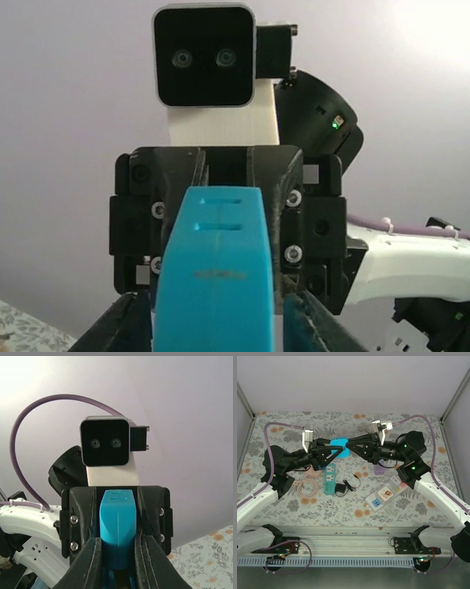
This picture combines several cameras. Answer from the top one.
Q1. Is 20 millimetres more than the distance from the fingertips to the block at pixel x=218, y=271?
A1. no

